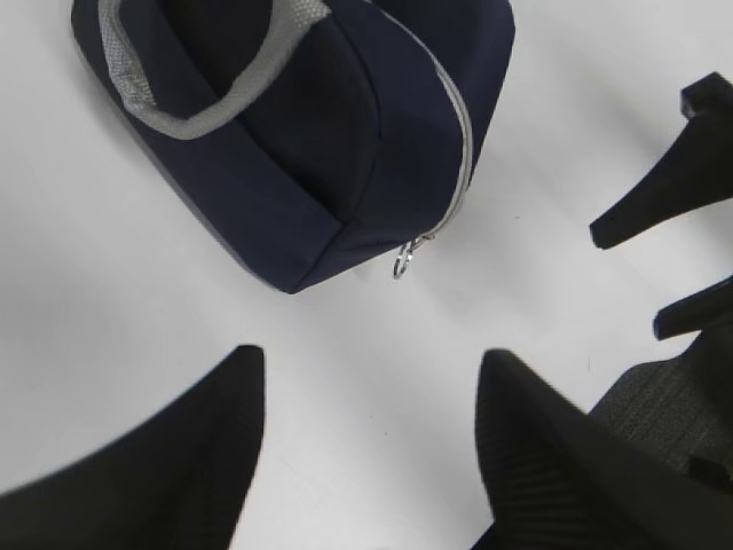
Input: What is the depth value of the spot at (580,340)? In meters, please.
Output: 0.434 meters
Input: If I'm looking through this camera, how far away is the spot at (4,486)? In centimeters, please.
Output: 33.7 centimeters
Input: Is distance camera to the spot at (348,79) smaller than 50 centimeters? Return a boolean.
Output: True
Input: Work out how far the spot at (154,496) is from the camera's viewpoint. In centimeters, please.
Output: 6.3 centimeters
